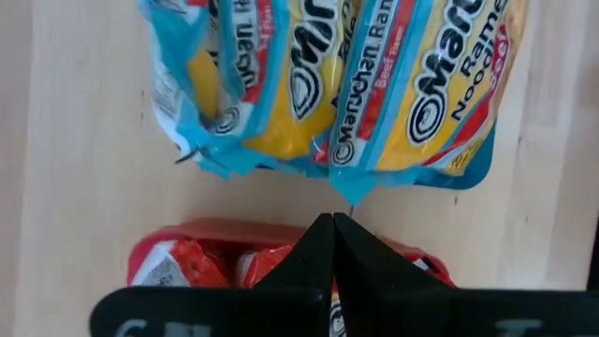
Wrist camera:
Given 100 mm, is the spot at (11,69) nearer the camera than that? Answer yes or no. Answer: no
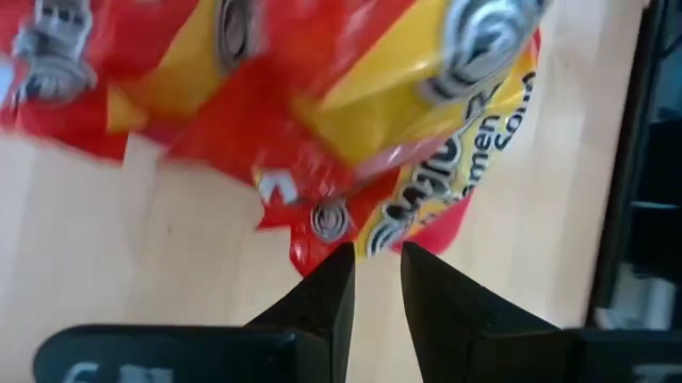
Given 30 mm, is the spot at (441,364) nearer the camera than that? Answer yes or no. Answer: no
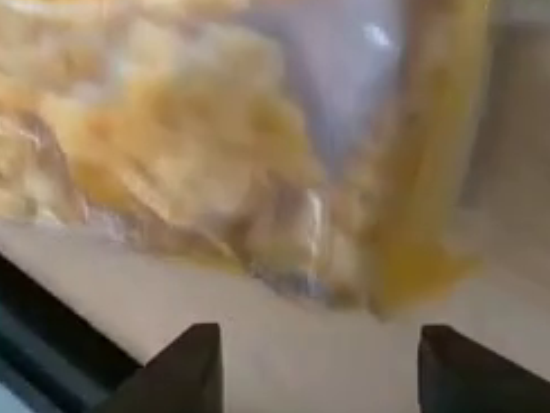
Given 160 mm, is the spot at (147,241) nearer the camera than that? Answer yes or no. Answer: yes
